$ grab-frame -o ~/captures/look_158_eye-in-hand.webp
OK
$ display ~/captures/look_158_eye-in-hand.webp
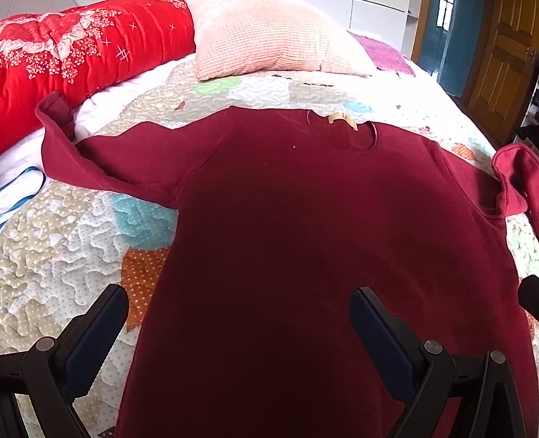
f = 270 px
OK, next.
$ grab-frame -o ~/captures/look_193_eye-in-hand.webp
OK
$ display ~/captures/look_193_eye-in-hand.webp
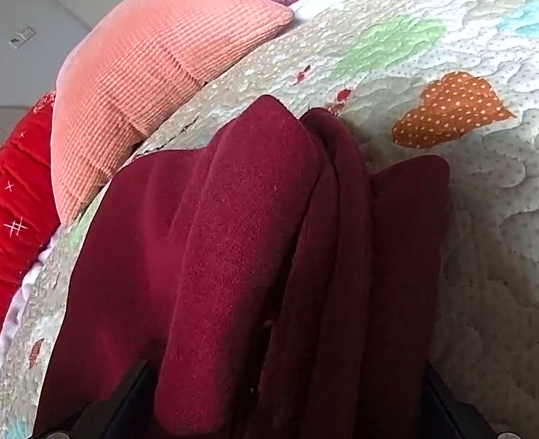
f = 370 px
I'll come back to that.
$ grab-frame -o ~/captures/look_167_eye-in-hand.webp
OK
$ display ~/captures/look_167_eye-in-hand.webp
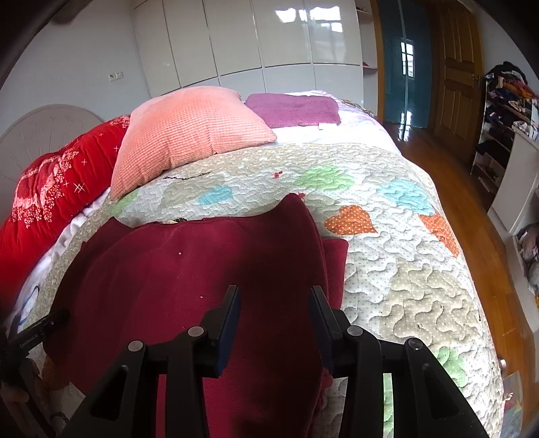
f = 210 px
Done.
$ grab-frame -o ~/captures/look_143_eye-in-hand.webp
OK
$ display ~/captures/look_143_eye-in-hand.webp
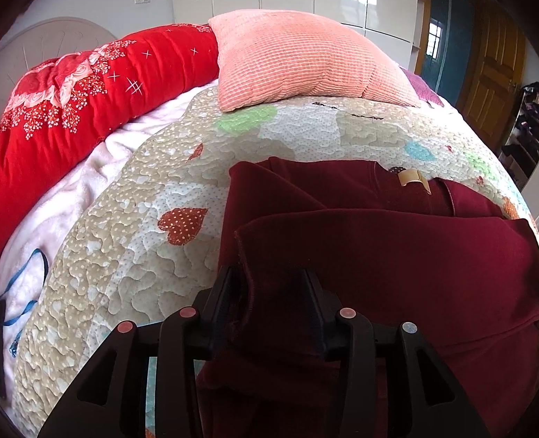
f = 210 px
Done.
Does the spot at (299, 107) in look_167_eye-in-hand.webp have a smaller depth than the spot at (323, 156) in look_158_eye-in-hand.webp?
No.
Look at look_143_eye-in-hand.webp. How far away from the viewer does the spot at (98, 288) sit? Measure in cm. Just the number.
12.8
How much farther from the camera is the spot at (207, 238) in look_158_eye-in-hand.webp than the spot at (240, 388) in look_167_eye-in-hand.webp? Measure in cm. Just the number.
8.4
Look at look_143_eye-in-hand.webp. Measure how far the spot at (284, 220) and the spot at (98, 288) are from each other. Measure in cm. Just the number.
16.0
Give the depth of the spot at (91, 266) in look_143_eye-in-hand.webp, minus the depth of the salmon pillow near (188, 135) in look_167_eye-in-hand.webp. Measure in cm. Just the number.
-23.9
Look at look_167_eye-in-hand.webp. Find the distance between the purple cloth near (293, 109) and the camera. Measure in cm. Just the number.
56.3
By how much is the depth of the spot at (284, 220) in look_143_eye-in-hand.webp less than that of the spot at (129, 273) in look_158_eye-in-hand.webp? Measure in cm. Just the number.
6.6
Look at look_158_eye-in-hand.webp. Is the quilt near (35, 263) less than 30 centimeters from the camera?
Yes.
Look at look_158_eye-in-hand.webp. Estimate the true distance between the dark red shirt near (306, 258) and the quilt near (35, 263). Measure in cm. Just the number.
23.9
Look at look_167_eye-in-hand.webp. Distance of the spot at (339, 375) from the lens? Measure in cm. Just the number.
6.5
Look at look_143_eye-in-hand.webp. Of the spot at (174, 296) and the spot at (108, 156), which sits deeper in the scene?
spot at (108, 156)
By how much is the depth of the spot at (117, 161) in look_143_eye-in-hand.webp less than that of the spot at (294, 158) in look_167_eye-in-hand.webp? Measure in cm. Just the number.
14.0
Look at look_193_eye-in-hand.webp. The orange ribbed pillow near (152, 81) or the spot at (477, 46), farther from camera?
orange ribbed pillow near (152, 81)
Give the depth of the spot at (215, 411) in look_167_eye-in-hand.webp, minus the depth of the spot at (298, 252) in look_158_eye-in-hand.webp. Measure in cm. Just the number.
-9.9
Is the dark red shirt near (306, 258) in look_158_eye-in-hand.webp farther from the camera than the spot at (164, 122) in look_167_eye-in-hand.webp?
No.
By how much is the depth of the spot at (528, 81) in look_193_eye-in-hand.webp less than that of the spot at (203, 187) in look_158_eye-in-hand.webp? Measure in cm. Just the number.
9.5
